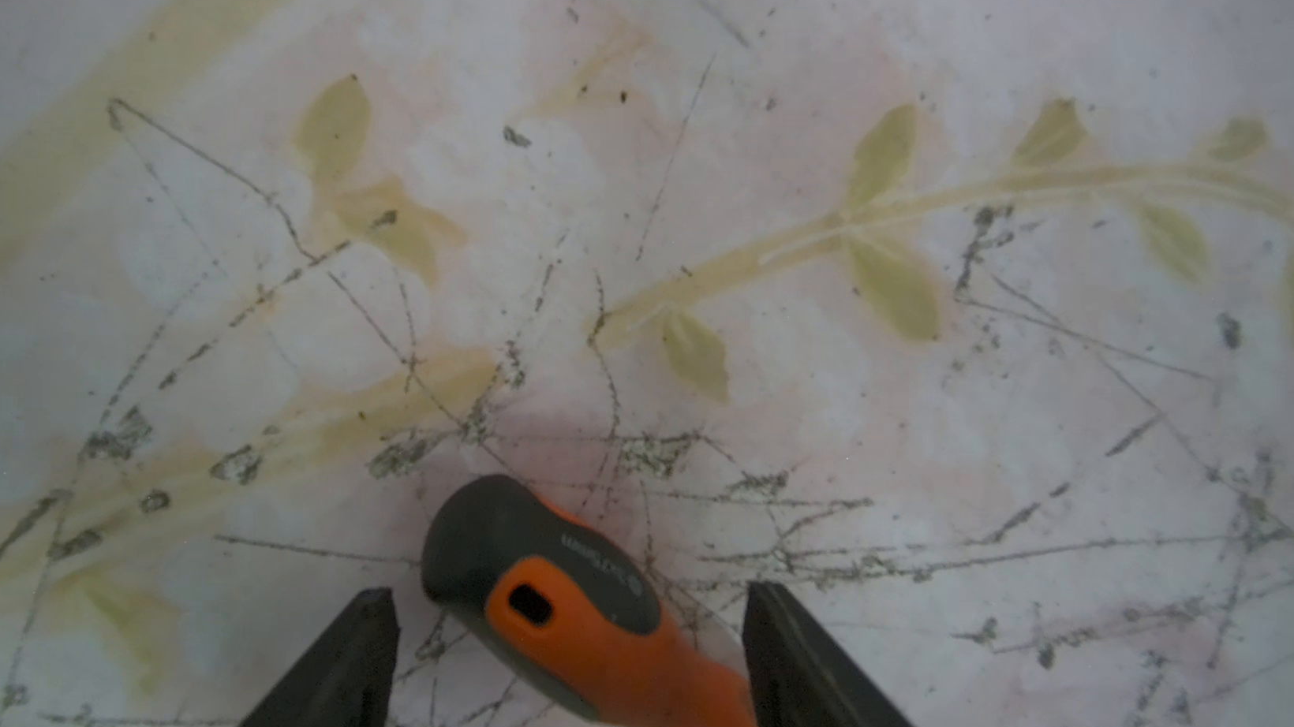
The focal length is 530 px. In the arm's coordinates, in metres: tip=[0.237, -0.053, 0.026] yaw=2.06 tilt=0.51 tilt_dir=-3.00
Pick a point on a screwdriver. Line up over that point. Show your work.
Screwdriver: at (530, 576)
Going straight down, the gripper lands at: (571, 616)
Error right in the image: about -0.009 m
Error up in the image: about 0.011 m
Image right, in the arm's axes = (cos(yaw), sin(yaw)) = (cos(2.06), sin(2.06)) = (-0.470, 0.883)
Image up, in the arm's axes = (-sin(yaw), cos(yaw)) = (-0.883, -0.470)
Move = error right * image right + error up * image up = -0.009 * (-0.470, 0.883) + 0.011 * (-0.883, -0.470) = (-0.005, -0.013) m
Target = tip + move = (0.237, -0.053) + (-0.005, -0.013) = (0.232, -0.066) m
Length of the move = sqrt((-0.005)^2 + (-0.013)^2) = 0.014 m
Already lined up (within 0.02 m)? 0.014 < 0.02, so yes
